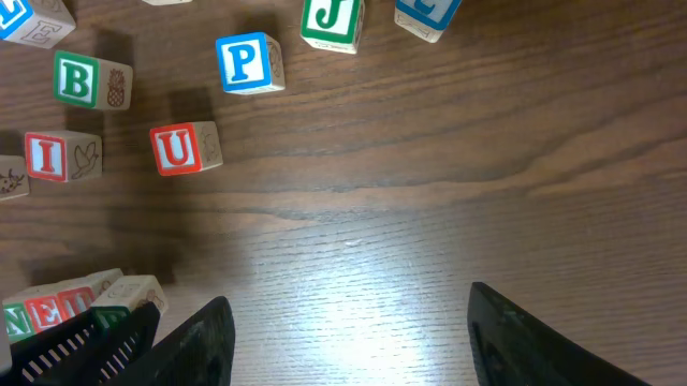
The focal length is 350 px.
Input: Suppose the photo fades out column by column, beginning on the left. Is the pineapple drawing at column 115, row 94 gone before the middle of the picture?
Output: Yes.
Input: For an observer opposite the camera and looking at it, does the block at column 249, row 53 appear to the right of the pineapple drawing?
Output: No.
